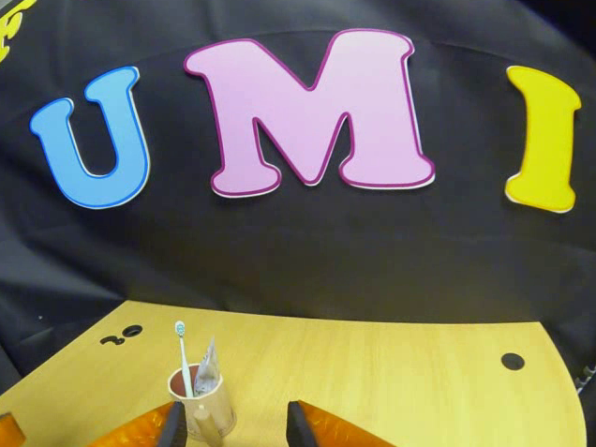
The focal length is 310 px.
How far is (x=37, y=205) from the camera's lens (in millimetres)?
577

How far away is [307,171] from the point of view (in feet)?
1.537

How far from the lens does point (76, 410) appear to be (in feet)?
1.076

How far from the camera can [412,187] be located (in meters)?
0.455

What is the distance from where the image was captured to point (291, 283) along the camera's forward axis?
57.9 cm

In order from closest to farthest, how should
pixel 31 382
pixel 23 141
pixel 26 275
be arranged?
pixel 31 382
pixel 23 141
pixel 26 275

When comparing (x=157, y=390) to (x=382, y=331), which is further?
(x=382, y=331)

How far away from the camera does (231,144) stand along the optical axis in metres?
0.462

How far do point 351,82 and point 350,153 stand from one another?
12.3cm

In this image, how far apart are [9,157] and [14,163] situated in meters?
0.028

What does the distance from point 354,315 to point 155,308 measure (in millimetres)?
507

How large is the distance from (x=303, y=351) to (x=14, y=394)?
643 millimetres

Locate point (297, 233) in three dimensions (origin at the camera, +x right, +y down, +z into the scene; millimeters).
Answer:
(0, 20, 523)

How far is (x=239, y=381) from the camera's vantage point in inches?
17.19

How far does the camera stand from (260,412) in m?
0.365

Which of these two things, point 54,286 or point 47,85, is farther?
point 54,286

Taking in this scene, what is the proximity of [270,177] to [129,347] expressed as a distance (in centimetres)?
50.4

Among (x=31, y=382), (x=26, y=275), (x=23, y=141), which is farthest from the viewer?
(x=26, y=275)

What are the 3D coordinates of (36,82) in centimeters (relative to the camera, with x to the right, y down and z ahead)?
(-52.5, -39.9, 41.0)

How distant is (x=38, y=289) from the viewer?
649 mm

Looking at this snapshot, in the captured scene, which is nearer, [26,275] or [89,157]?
[89,157]

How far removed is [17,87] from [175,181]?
1.714 feet

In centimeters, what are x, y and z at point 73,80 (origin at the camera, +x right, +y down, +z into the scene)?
(-40.0, -35.1, 41.2)
